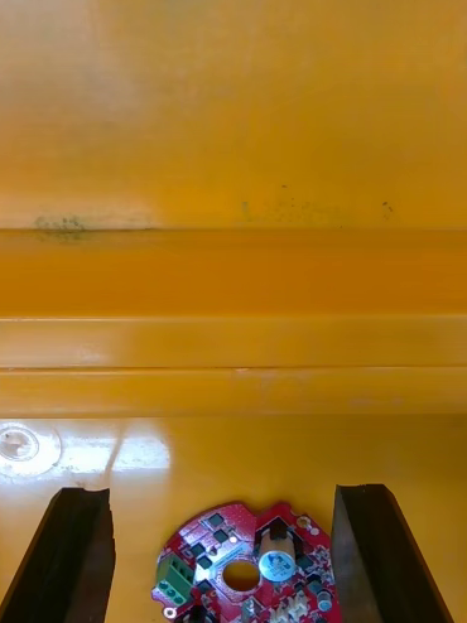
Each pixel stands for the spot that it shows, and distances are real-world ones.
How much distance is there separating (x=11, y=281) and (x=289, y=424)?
129mm

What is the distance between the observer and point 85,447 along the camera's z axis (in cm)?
21.9

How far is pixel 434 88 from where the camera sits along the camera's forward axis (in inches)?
6.40

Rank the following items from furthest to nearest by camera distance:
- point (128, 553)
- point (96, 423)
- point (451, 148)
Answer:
point (128, 553)
point (96, 423)
point (451, 148)

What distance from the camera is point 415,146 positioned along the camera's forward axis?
0.559 ft

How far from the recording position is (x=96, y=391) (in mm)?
134

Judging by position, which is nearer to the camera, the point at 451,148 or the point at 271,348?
the point at 271,348

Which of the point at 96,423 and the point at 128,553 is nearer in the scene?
the point at 96,423

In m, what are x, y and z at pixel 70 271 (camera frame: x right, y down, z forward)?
(-0.050, -0.012, 0.149)

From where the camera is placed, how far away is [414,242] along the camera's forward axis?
17.5cm

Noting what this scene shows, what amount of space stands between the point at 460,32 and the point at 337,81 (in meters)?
0.04

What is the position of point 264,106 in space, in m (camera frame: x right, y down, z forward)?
(0.010, -0.070, 0.163)

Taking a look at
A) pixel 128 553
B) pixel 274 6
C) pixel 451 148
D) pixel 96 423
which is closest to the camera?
pixel 274 6

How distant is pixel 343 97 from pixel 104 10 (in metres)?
0.08

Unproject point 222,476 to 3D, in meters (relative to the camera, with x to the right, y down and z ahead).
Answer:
(-0.005, 0.073, 0.227)

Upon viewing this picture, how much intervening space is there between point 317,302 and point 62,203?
10.0 cm

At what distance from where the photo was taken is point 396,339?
13.0 cm

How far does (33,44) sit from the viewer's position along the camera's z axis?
0.15 m

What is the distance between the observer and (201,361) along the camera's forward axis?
0.431ft

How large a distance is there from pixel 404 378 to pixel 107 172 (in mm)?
118

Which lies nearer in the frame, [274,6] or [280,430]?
[274,6]

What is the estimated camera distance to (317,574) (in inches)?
9.37

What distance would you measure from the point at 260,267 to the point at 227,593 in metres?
0.17
